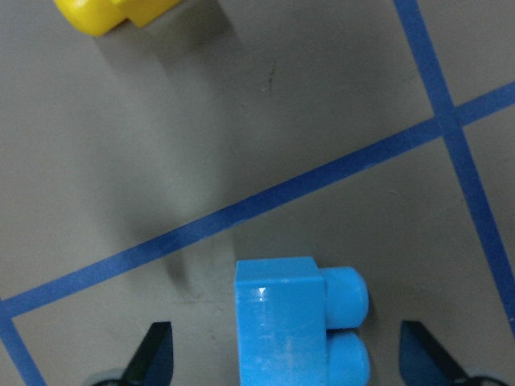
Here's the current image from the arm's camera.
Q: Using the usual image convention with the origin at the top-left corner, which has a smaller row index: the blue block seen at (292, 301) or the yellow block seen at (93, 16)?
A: the yellow block
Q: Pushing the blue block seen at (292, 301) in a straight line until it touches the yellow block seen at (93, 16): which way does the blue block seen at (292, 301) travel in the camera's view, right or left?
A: left
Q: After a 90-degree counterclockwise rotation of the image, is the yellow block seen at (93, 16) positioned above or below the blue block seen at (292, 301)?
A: below
